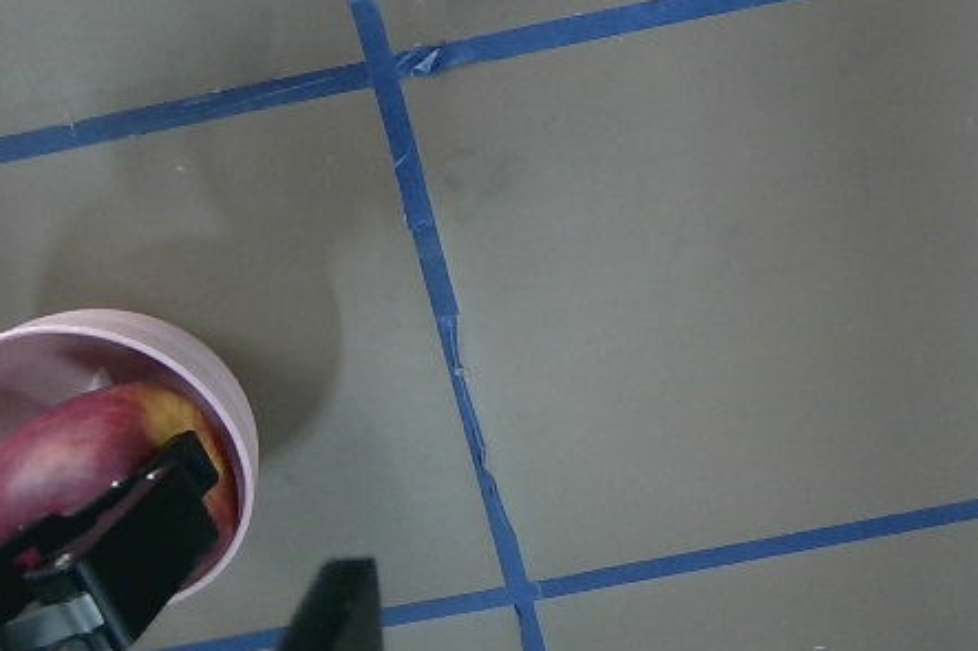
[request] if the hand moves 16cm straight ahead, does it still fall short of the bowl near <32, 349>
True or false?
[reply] true
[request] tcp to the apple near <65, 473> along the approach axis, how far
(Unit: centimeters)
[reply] approximately 16.5cm
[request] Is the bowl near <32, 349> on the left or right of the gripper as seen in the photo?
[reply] left
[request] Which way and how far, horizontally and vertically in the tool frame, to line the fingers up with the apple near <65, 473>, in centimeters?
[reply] 19.0cm left / 4.6cm down
